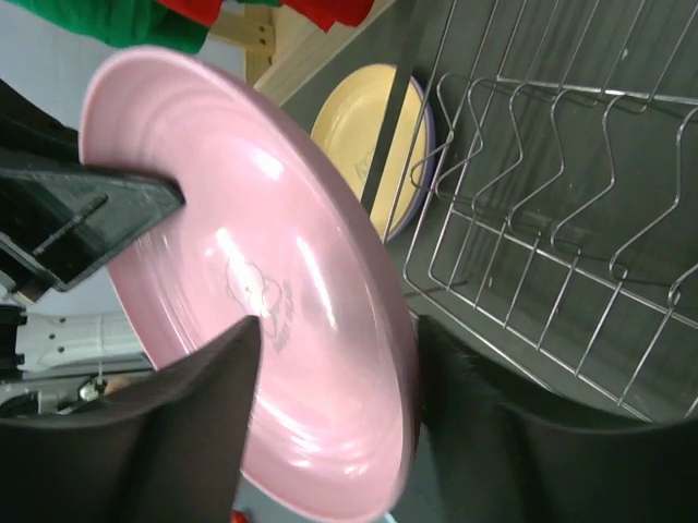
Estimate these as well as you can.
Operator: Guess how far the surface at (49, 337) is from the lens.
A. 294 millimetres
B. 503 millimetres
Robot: B.
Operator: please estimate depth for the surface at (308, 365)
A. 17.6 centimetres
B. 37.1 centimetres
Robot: A.
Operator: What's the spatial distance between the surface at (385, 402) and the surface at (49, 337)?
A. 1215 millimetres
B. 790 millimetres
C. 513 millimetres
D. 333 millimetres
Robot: C.
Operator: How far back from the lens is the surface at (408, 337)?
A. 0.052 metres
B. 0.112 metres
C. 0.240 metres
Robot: B.
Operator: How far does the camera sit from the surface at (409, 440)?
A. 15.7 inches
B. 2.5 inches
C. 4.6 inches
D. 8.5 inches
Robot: C.
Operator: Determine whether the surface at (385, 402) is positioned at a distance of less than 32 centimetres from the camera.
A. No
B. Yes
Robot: B.
